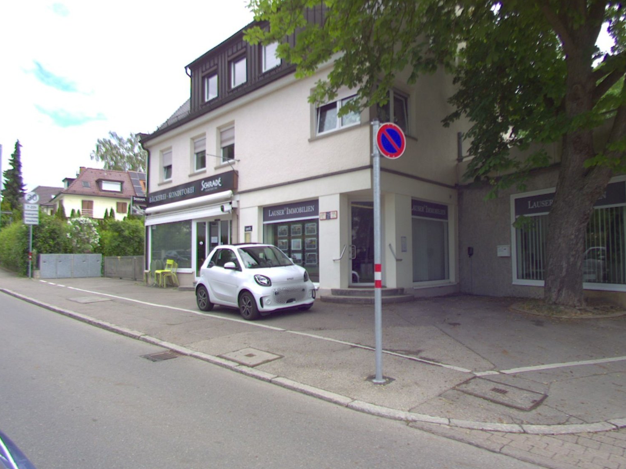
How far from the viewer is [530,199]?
35.1 ft

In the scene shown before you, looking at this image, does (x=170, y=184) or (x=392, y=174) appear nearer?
(x=392, y=174)

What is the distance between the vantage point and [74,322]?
976 centimetres

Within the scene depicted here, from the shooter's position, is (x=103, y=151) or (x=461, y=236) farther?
(x=103, y=151)

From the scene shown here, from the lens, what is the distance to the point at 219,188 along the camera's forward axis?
47.6 ft

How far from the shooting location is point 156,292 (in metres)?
15.5

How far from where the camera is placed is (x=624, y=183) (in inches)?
338

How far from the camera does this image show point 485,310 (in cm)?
892

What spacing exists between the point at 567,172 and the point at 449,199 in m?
4.62

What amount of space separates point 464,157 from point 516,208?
276cm

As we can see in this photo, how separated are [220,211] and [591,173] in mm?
10345

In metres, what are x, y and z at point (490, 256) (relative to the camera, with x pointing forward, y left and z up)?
(11.98, -5.20, -0.63)

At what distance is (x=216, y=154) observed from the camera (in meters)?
15.3

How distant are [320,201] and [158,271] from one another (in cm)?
841

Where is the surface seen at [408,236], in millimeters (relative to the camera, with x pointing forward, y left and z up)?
(11179, -2595, -57)

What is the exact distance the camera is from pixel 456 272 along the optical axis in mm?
13035

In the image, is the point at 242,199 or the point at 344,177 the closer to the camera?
the point at 344,177

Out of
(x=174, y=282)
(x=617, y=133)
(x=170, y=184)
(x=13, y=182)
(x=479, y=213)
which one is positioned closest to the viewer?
(x=617, y=133)

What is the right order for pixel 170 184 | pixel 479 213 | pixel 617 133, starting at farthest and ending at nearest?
pixel 170 184 → pixel 479 213 → pixel 617 133

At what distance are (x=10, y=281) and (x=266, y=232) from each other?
15.7 metres

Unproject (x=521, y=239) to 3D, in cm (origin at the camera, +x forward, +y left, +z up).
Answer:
(1126, -576, -15)

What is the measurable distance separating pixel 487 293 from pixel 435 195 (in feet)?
10.4

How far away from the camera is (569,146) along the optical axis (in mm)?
9792
